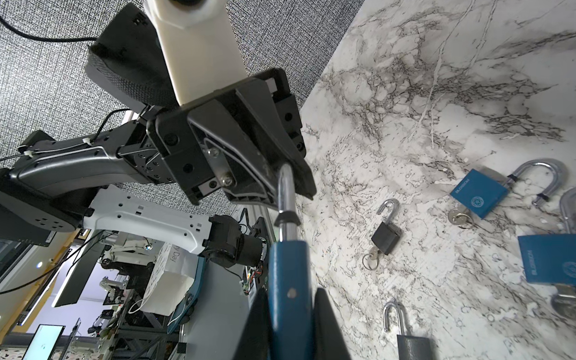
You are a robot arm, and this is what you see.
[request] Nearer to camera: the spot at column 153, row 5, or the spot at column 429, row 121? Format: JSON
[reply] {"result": "spot at column 153, row 5"}
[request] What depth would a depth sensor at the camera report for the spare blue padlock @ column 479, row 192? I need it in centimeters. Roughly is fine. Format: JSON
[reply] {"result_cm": 23}
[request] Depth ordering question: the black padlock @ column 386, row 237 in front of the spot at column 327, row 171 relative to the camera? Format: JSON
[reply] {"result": true}
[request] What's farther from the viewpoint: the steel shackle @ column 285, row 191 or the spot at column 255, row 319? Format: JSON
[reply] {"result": "steel shackle @ column 285, row 191"}
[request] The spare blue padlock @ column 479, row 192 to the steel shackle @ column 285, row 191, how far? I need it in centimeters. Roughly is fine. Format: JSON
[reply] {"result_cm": 23}
